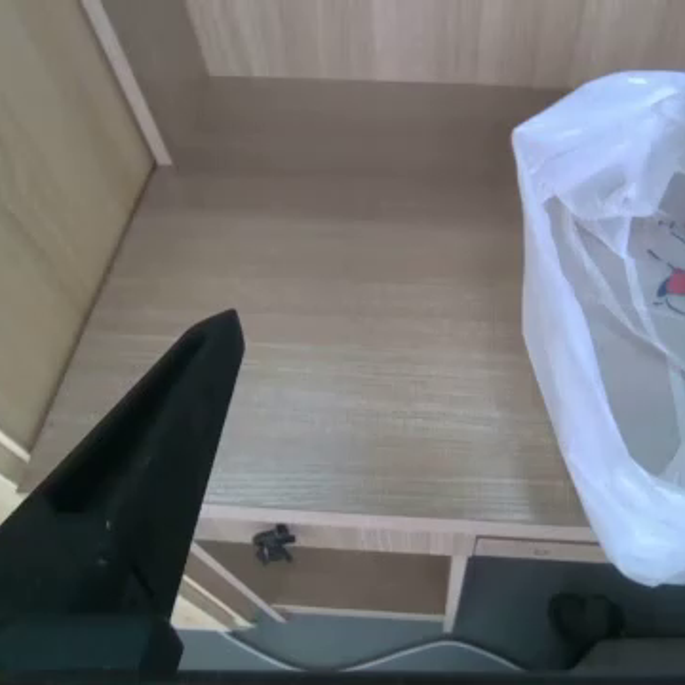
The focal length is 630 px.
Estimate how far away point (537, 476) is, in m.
0.415
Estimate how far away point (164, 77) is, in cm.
54.7
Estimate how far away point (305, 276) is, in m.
0.504
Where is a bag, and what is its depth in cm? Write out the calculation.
Pixel: (672, 343)
Edges: (653, 73), (684, 583)
Size in pixels = √((684 − 653)² + (583 − 73)²) = 511 px
Real size ≈ 34.4 cm
Distance from the camera = focal length × real size / size in pixels = 630 × 34.4 / 511 = 42.4 cm
